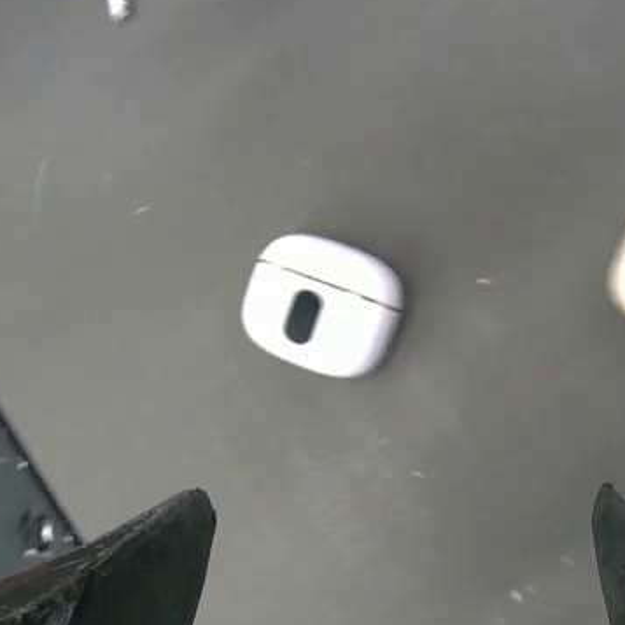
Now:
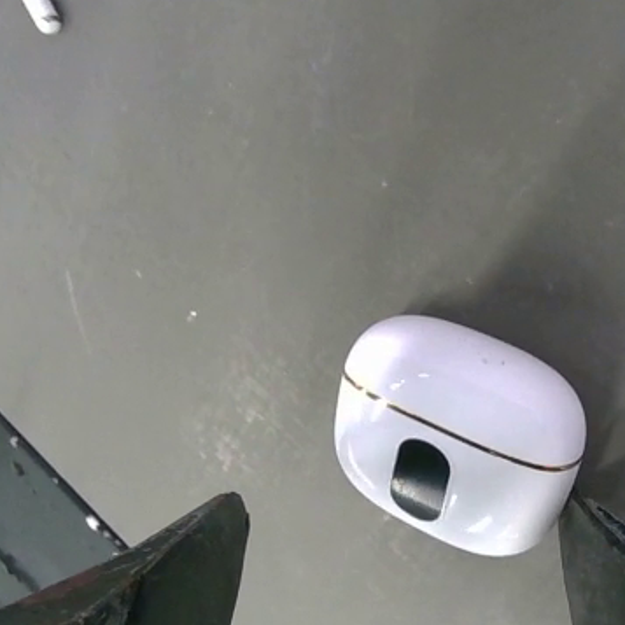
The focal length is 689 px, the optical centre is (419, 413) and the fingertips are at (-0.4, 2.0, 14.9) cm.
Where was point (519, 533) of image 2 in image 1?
[362, 356]
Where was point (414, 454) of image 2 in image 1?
[300, 300]
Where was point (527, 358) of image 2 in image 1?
[369, 257]
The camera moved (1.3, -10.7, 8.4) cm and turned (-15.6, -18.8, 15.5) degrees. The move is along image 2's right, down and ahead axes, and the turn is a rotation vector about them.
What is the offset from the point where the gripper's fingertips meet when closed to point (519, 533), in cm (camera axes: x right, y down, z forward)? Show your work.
Same point in image 1: (362, 356)
Lens distortion: small
Corrected for the turn = (362, 356) rotated by (15.6, 18.8, -15.5) degrees = (552, 142)
Disparity in y = 142 - 533 = -391 px
Pixels from centre = 142 - 413 = -271 px
Depth = (focal length * move down - pixels from centre * move ahead) / disparity = (689 * (-10.7) - (-271) * 8.4) / (-391) = (-7372.3 - (-2276.4)) / (-391) = -5095.9 / (-391) = 13.0 cm
Right of the camera = (x - centre x) * depth / focal length = (519 - 419) * 13.0 / 689 = 1.9 cm
Down from the camera = (y - centre y) * depth / focal length = (533 - 413) * 13.0 / 689 = 2.3 cm
Offset = (right, down, depth) - fingertips = (1.9, 2.3, 13.0) - (-0.4, 2.0, 14.9) = (2.3, 0.3, -1.9) cm
If I closed now, would that point be between the fingertips? maybe
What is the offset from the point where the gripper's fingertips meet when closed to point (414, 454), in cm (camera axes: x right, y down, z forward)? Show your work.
Same point in image 1: (300, 300)
Lens distortion: small
Corrected for the turn = (300, 300) rotated by (15.6, 18.8, -15.5) degrees = (471, 104)
Disparity in y = 104 - 454 = -350 px
Pixels from centre = 104 - 413 = -309 px
Depth = (focal length * move down - pixels from centre * move ahead) / disparity = (689 * (-10.7) - (-309) * 8.4) / (-350) = (-7372.3 - (-2595.6)) / (-350) = -4776.7 / (-350) = 13.6 cm
Right of the camera = (x - centre x) * depth / focal length = (414 - 419) * 13.6 / 689 = -0.1 cm
Down from the camera = (y - centre y) * depth / focal length = (454 - 413) * 13.6 / 689 = 0.8 cm
Offset = (right, down, depth) - fingertips = (-0.1, 0.8, 13.6) - (-0.4, 2.0, 14.9) = (0.3, -1.2, -1.3) cm
If I closed now, would that point be between the fingertips? maybe
